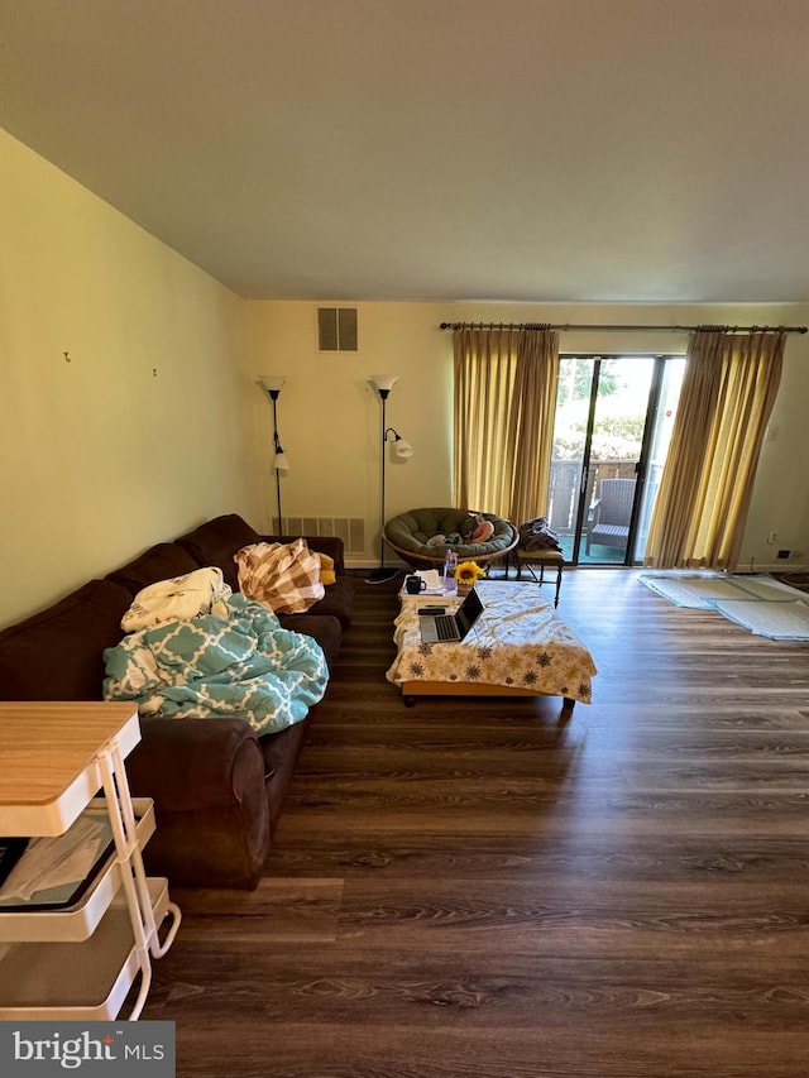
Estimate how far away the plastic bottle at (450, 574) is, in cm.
312.1
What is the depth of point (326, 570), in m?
3.250
